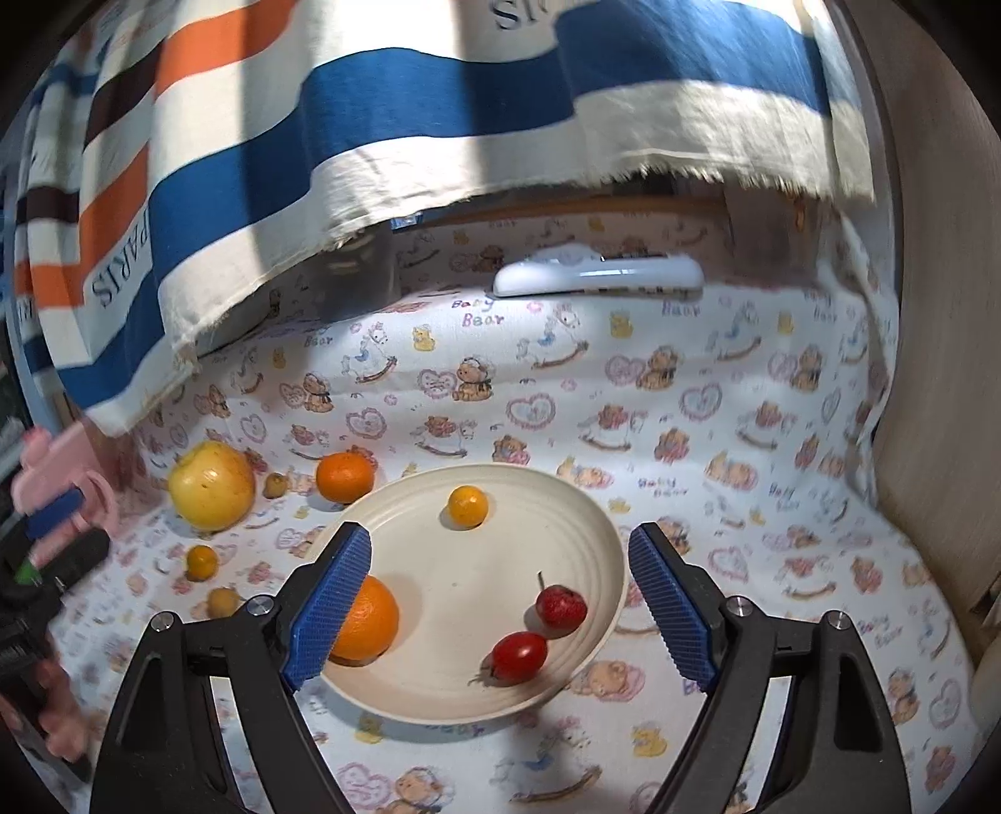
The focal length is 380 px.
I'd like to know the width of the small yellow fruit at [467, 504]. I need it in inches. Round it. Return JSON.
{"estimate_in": 1}

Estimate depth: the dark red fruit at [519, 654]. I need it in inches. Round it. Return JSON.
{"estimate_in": 6}

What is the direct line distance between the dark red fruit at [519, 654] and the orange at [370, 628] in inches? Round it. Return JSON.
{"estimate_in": 3}

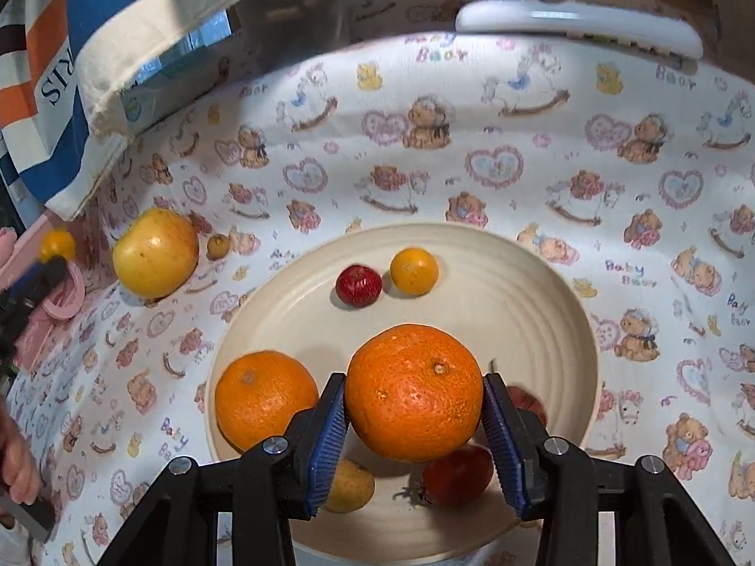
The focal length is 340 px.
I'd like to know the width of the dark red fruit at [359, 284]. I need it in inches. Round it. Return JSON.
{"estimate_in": 1}

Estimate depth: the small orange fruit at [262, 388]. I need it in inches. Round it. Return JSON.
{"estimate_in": 5}

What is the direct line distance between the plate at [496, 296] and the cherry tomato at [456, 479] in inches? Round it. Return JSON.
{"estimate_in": 4}

